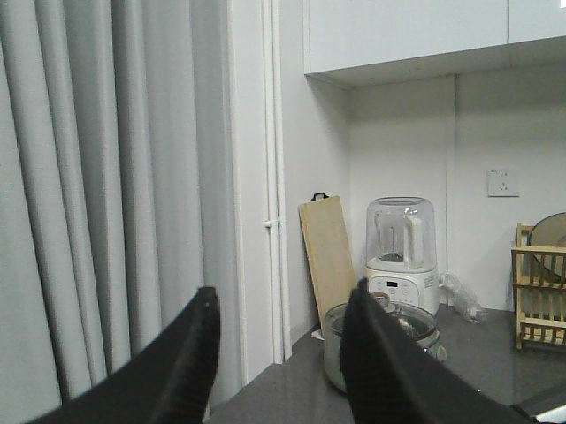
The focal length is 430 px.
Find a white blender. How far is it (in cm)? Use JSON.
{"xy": [401, 269], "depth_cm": 124.9}
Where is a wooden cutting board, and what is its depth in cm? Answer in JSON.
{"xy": [327, 245], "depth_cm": 129.3}
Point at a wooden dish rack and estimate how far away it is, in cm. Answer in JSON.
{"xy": [539, 265], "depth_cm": 112.2}
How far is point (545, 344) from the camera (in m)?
1.081
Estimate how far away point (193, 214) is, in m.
0.818
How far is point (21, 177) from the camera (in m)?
0.554
